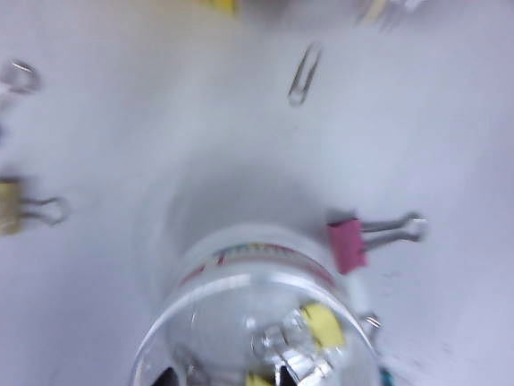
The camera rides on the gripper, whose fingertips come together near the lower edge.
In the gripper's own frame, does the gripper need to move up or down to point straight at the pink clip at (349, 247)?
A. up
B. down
B
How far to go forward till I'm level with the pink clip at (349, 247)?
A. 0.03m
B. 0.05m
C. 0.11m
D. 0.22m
C
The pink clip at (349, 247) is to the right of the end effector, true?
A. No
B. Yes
B
